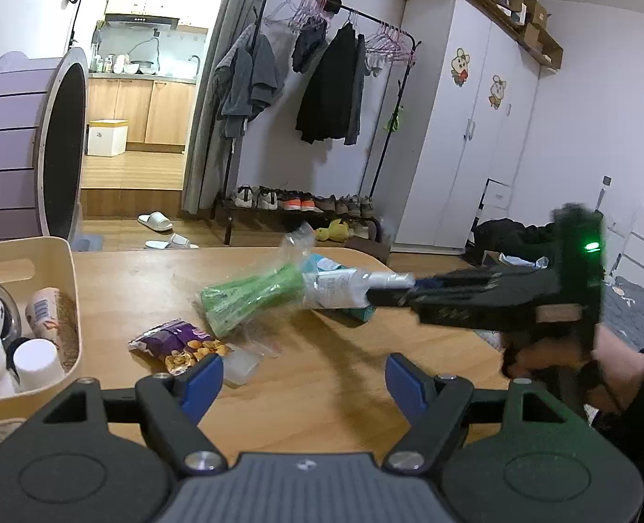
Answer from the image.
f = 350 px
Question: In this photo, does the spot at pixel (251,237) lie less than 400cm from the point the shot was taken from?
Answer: Yes.

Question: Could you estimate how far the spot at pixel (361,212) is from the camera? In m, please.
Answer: 2.27m.

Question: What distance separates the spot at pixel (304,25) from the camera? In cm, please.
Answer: 165cm.

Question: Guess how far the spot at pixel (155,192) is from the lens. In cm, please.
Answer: 189cm.

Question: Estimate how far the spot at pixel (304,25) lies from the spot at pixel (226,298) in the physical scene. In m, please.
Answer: 1.92m.

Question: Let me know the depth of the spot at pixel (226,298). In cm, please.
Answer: 31cm.

